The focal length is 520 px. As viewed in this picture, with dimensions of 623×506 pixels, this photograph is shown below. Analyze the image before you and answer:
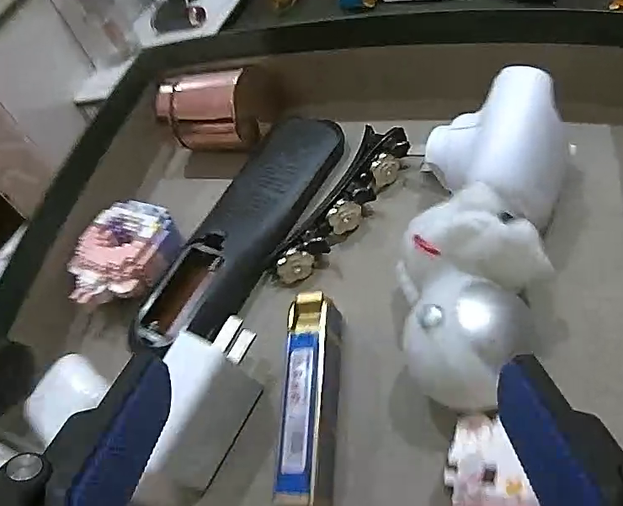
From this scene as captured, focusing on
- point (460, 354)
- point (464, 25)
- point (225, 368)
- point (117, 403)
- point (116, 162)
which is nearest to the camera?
point (117, 403)

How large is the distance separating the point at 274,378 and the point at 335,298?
0.138ft

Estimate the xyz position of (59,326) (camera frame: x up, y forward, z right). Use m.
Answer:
(-0.039, 0.243, -0.129)

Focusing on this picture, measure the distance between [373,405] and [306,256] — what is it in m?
0.070

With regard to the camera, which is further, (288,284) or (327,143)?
(327,143)

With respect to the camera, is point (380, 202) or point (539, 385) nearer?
point (539, 385)

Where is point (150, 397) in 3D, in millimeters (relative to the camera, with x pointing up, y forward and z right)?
(-30, 102, -34)

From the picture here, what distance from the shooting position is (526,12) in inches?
8.21

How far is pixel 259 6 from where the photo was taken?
3.346 feet

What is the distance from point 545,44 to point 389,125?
9.3cm

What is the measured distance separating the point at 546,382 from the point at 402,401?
0.312ft

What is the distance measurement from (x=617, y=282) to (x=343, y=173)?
0.139 m

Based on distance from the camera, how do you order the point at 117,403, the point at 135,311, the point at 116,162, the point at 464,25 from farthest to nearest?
1. the point at 116,162
2. the point at 135,311
3. the point at 464,25
4. the point at 117,403

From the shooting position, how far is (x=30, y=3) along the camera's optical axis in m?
0.849

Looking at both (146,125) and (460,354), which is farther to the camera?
(146,125)

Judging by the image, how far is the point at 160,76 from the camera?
0.296m

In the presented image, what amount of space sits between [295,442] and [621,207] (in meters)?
0.167

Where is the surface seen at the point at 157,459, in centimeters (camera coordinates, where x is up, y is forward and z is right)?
(-6.9, 15.8, -5.2)

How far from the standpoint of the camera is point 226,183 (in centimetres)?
27.7

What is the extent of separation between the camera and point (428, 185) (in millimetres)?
236

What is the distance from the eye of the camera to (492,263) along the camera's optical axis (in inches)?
6.19

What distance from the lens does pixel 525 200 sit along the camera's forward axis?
0.590ft

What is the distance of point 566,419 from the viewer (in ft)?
0.272
